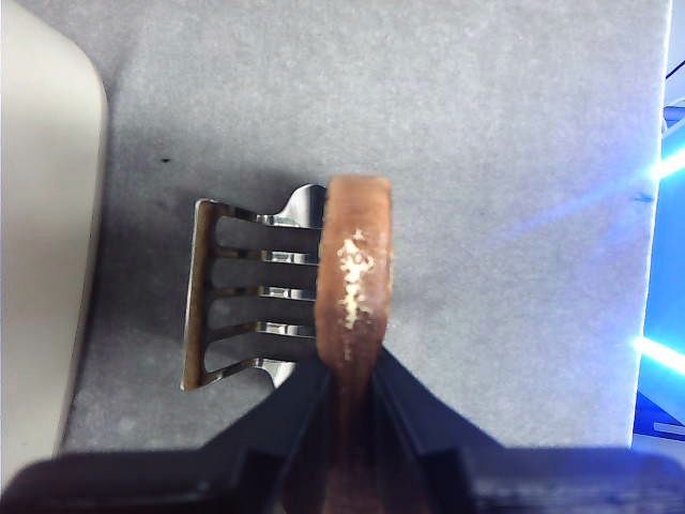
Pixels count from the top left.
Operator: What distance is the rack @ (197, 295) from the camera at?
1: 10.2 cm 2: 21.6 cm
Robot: 2
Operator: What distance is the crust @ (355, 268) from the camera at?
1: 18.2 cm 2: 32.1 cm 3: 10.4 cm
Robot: 3
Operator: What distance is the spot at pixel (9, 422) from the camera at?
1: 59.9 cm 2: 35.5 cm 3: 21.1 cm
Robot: 3
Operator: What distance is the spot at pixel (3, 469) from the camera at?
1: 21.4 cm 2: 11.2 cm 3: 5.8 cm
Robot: 1
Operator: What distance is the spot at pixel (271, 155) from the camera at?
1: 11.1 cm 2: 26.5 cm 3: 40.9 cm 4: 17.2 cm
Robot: 2
